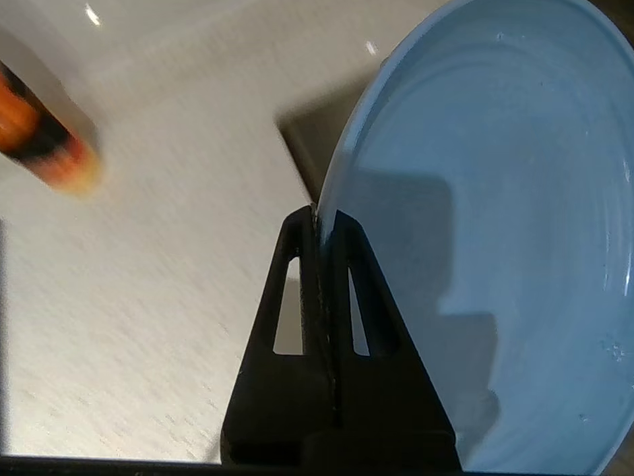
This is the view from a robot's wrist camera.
Does the light-blue plate at pixel column 515, row 217 fall at a range of less than 110 mm from the camera? Write 1 for yes and 0 for no.
0
Does the spot at column 102, row 38 fall at a range of less than 700 mm from the camera? Write 1 for yes and 0 for no.
1
Does the spot at column 544, row 99 fall at a range of less than 86 mm from the camera? Write 1 for yes and 0 for no.
0
